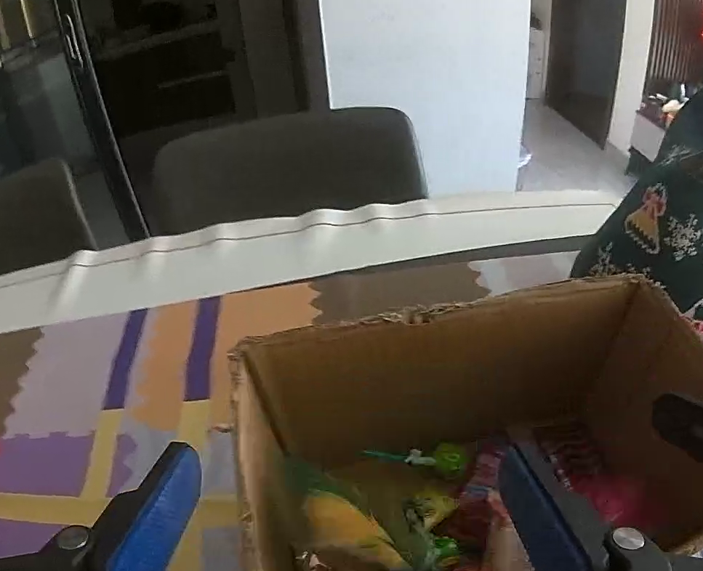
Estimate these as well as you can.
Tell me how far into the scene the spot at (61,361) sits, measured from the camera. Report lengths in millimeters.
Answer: about 413 mm
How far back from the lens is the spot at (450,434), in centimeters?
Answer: about 28.9 cm
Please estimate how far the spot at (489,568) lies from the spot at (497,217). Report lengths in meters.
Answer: about 0.435 m
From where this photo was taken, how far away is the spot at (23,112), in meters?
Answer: about 1.175 m
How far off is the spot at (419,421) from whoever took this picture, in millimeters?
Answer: about 269 mm
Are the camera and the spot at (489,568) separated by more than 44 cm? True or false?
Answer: false
